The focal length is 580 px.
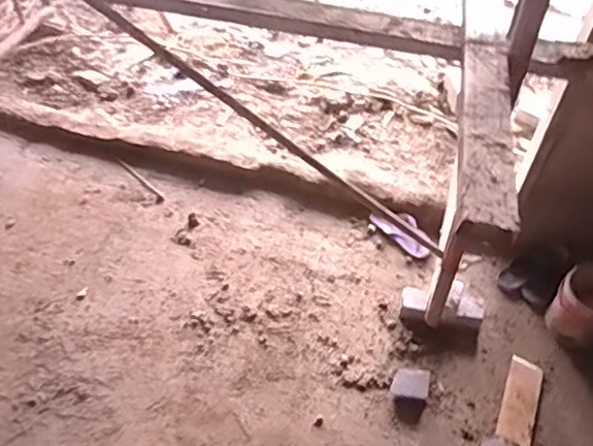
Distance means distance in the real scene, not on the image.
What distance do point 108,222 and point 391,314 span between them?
38.85 inches

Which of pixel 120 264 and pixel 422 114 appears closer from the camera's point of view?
pixel 120 264

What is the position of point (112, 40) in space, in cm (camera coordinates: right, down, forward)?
(-76.8, -76.5, 260.2)

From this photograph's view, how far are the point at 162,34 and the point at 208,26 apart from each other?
0.690 ft

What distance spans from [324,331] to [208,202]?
648 millimetres

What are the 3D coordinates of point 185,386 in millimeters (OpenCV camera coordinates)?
(-305, 453, 1608)

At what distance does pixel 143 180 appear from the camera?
83.94 inches

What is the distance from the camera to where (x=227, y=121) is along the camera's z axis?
7.615 feet

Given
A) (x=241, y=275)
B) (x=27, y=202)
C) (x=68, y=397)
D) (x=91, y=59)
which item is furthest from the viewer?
(x=91, y=59)

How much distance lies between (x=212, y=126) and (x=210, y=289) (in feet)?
2.383

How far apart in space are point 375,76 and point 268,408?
151.3 centimetres

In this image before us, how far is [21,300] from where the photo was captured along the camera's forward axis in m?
1.802

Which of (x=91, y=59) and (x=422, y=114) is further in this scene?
(x=91, y=59)

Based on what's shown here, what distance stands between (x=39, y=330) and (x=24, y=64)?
4.260 feet

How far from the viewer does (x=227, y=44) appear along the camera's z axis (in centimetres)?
263.2

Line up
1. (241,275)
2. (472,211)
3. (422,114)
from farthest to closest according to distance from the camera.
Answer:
(422,114) > (241,275) > (472,211)

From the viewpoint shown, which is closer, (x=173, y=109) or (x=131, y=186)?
(x=131, y=186)

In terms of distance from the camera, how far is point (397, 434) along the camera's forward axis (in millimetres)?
1494

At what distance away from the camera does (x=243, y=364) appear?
164.7cm

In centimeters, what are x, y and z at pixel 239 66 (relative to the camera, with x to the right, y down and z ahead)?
(-23.5, -66.3, 255.9)

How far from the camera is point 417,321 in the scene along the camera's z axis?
1.689 meters

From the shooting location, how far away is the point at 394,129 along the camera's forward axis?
223.1cm

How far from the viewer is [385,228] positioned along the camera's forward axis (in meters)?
1.929
